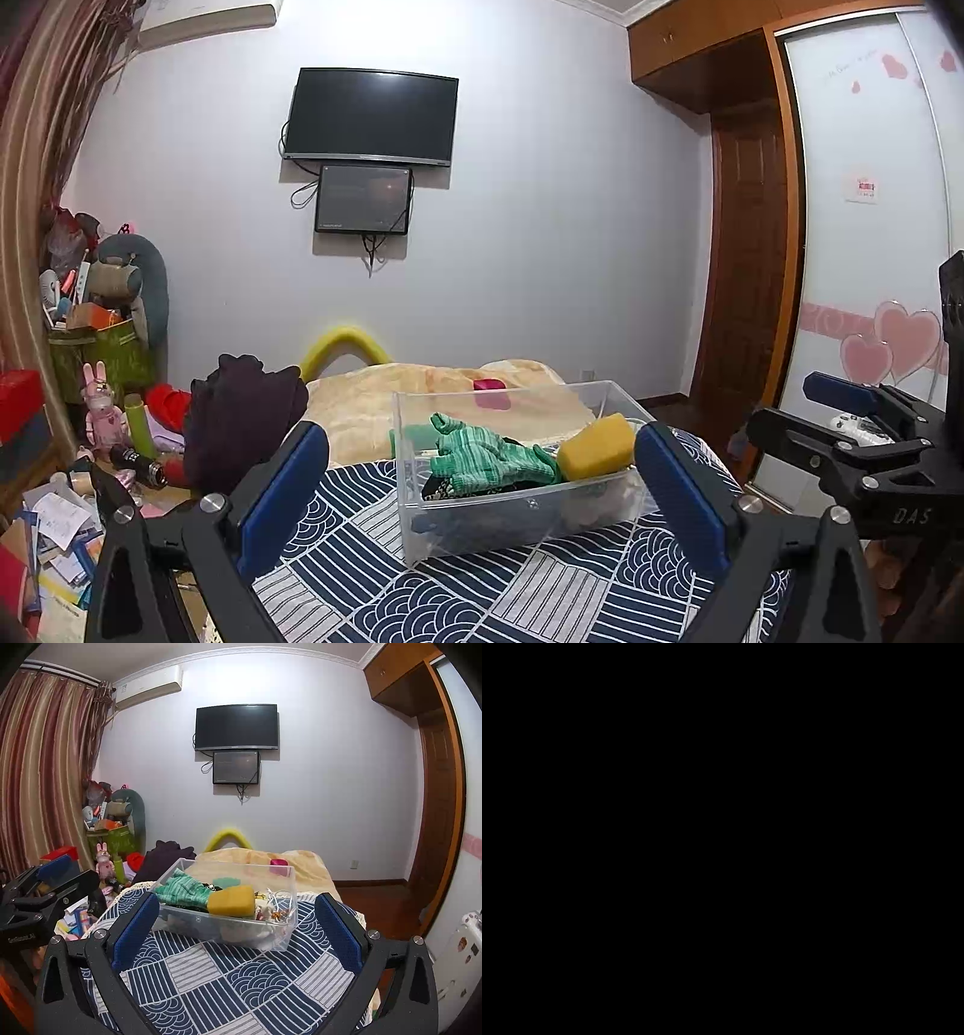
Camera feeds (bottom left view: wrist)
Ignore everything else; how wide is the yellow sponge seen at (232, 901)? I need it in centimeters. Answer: 4.2
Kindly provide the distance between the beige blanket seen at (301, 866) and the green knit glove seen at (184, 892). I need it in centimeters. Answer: 68.4
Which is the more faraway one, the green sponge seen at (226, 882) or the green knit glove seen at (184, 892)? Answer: green sponge
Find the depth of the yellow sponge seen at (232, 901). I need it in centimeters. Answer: 24.5
